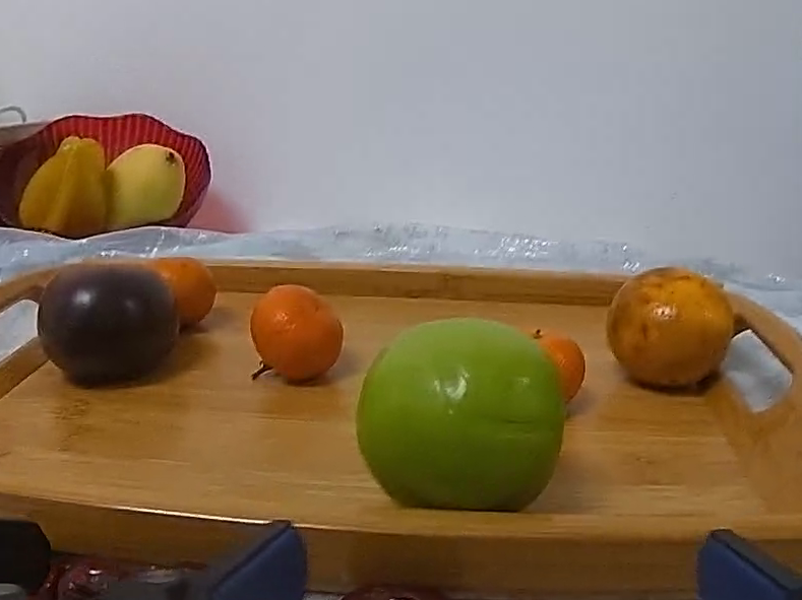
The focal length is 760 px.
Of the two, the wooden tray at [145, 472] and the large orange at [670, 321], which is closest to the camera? The wooden tray
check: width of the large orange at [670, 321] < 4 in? Yep
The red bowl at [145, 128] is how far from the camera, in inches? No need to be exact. 27 in
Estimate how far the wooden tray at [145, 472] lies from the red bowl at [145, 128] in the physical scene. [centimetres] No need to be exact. 59 cm
